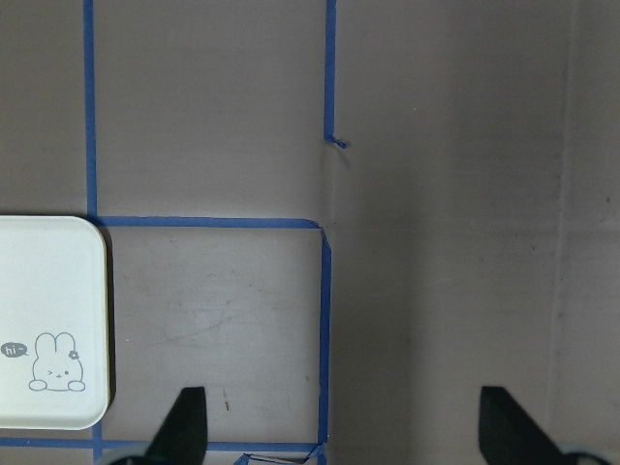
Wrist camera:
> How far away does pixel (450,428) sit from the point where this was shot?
47.9 cm
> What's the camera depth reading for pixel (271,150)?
45.6 cm
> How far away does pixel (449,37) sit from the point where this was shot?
44.7 cm
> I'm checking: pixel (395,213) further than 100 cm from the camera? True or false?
false
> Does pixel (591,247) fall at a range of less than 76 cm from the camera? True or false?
true
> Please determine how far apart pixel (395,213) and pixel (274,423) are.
25.7 cm
